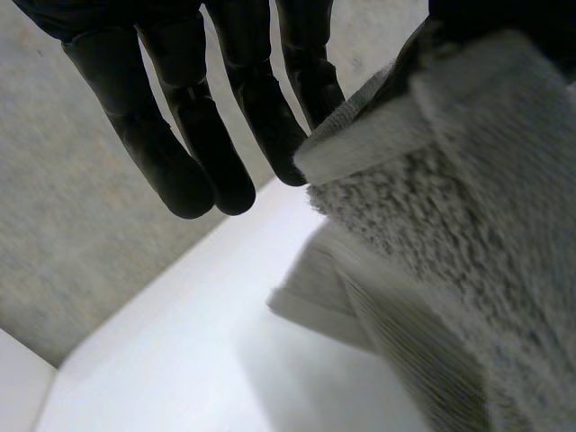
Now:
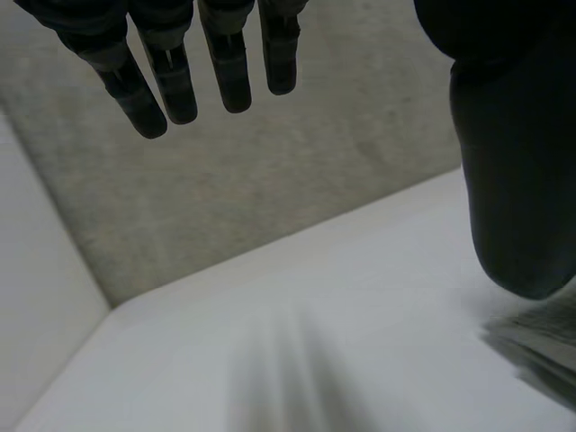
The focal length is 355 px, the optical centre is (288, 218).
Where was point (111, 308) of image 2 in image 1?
[55, 367]
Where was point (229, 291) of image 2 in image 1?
[194, 288]
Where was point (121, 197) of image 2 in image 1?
[20, 234]
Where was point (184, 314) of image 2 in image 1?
[153, 332]
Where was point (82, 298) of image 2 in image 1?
[14, 368]
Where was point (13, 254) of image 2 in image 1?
out of view
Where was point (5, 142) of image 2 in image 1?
out of view
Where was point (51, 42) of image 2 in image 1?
out of view
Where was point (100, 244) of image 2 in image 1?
[13, 298]
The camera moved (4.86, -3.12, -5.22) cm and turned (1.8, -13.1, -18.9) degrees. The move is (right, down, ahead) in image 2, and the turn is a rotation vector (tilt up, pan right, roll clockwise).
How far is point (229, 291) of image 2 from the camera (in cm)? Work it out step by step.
Match in image 1: (194, 288)
Lens distortion: small
Corrected for the turn = (194, 288) rotated by (-1.8, 13.1, 18.9) degrees = (257, 276)
Disparity in x = 257 − 229 = 28 px
Pixels from centre = 257 − 288 = -31 px
Depth = (focal length × move right − pixels from centre × move ahead) ÷ disparity = (355 × 4.86 − (-31) × (-5.22)) ÷ 28 = (1725.3 − 161.82) ÷ 28 = 1563.48 ÷ 28 = 55.8 cm
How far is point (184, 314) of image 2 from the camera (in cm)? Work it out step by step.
Match in image 1: (153, 332)
Lens distortion: small
Corrected for the turn = (153, 332) rotated by (-1.8, 13.1, 18.9) degrees = (209, 302)
Disparity in x = 209 − 184 = 25 px
Pixels from centre = 209 − 288 = -79 px
Depth = (focal length × move right − pixels from centre × move ahead) ÷ disparity = (355 × 4.86 − (-79) × (-5.22)) ÷ 25 = (1725.3 − 412.38) ÷ 25 = 1312.92 ÷ 25 = 52.5 cm
